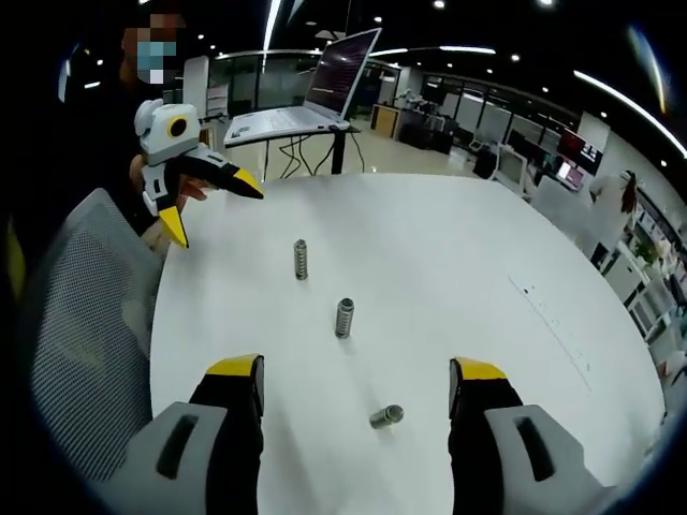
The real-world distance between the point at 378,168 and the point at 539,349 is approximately 298 centimetres.
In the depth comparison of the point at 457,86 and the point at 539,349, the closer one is the point at 539,349.
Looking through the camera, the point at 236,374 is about 7 centimetres away.
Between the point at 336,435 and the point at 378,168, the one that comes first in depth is the point at 336,435.
